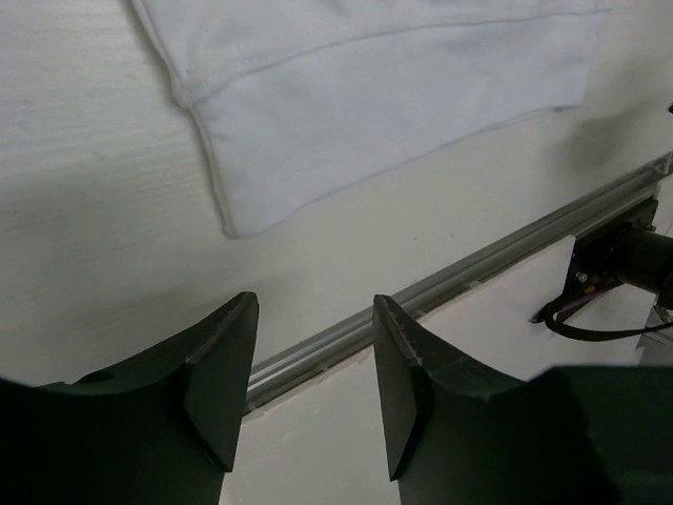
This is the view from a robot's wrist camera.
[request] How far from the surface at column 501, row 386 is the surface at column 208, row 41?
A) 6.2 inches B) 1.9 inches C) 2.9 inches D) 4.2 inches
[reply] A) 6.2 inches
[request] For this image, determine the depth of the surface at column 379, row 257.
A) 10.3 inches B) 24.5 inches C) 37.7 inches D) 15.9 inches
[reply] A) 10.3 inches
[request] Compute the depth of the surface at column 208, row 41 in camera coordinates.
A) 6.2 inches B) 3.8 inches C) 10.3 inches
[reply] A) 6.2 inches
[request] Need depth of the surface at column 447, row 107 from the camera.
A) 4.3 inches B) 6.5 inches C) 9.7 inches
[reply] C) 9.7 inches
